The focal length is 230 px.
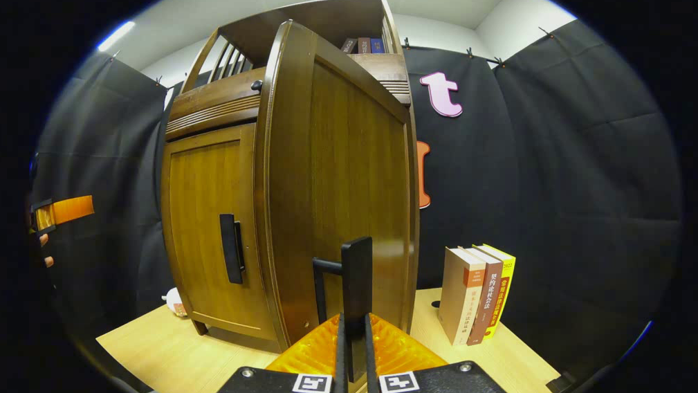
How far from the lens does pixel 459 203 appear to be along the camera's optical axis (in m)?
0.84

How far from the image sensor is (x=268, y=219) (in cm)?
13.9

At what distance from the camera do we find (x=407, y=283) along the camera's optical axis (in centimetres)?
36.8

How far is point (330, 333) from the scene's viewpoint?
10.5 centimetres

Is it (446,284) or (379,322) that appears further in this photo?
(446,284)

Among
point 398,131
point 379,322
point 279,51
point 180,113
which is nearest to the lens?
point 379,322

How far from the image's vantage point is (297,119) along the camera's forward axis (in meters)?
0.16

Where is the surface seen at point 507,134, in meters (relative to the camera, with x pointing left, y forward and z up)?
(-0.762, 0.827, 0.359)

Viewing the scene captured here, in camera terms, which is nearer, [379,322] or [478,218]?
[379,322]

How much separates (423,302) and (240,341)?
2.155 feet

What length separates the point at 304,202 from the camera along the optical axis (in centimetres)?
16.8

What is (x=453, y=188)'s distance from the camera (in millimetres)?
850

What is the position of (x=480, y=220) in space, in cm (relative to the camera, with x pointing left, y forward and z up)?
(-56.8, 82.5, -10.8)

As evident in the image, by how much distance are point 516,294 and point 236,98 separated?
1.29 m

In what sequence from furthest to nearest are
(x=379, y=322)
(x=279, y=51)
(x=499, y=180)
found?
1. (x=499, y=180)
2. (x=279, y=51)
3. (x=379, y=322)

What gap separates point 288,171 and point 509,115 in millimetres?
1192

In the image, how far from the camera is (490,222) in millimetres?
817

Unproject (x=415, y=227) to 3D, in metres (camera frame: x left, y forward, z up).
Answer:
(-0.117, 0.372, -0.062)

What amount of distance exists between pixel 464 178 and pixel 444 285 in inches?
20.66

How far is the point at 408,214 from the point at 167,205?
0.56m

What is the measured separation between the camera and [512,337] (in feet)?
1.12

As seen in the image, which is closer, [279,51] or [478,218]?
[279,51]
